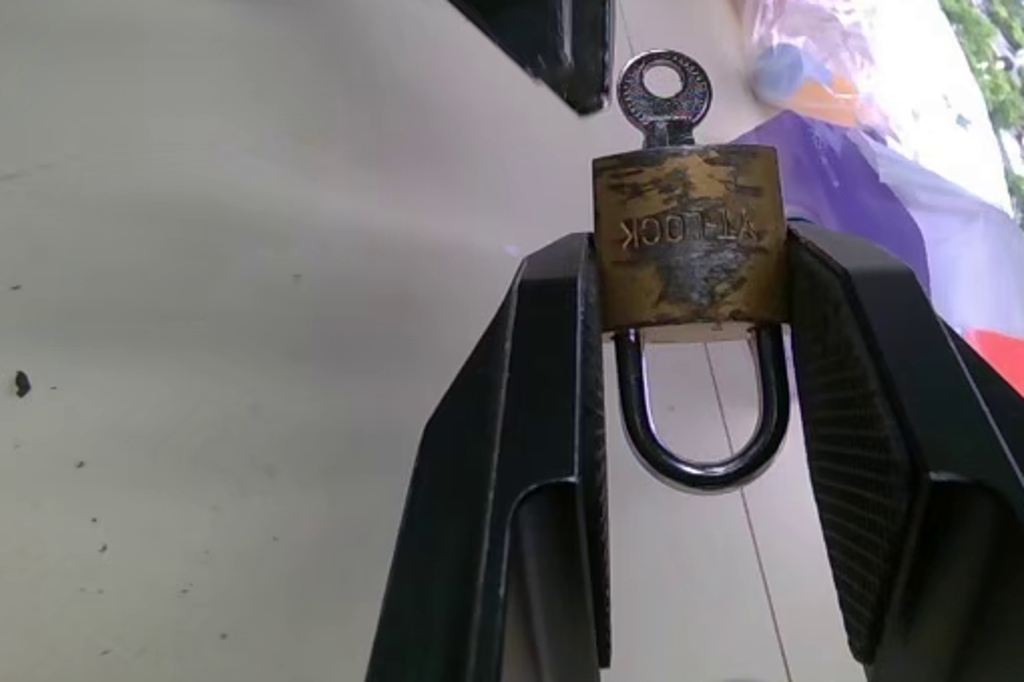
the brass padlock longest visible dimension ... 5.7cm
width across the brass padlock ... 2.2cm
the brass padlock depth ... 9.6cm
